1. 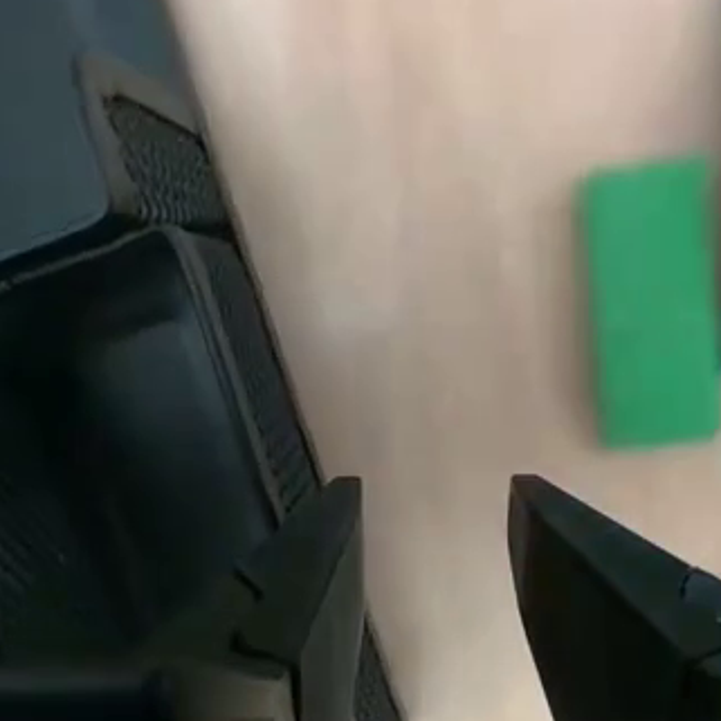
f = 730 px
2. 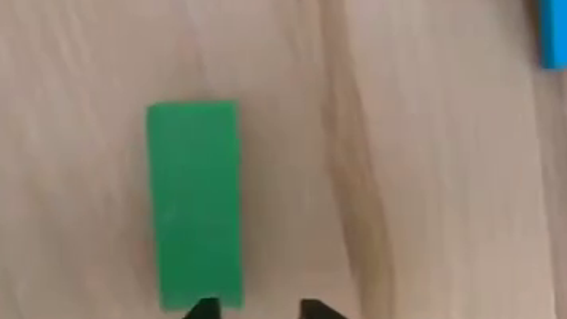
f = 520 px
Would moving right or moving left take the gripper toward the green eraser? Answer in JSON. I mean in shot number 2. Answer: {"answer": "left"}
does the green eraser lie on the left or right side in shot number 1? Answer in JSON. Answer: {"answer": "right"}
